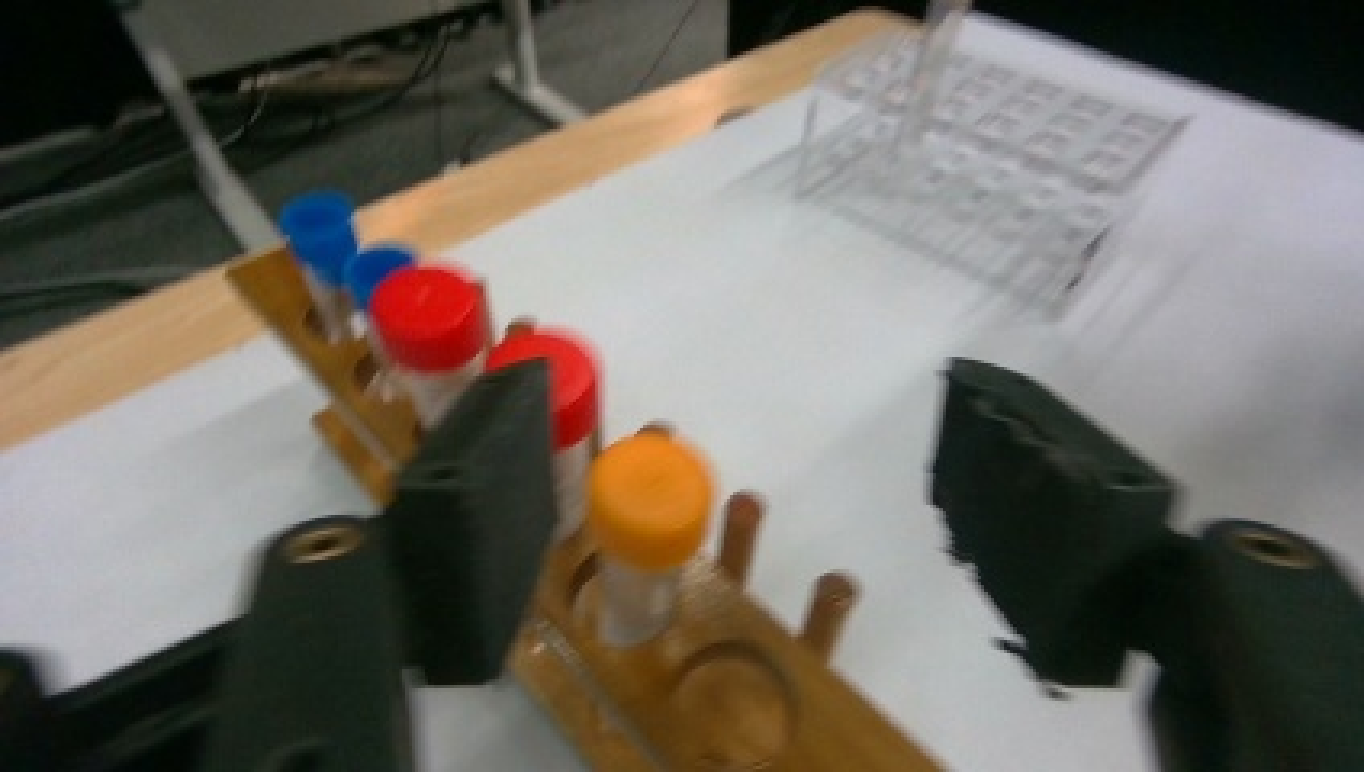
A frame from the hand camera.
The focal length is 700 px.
the orange-capped tube at (651,490) grip opening ... 1.7 cm.
the orange-capped tube at (651,490) ↔ the red cap at (429,323) distance ... 5.4 cm.
width of the red cap at (429,323) ... 2.0 cm.
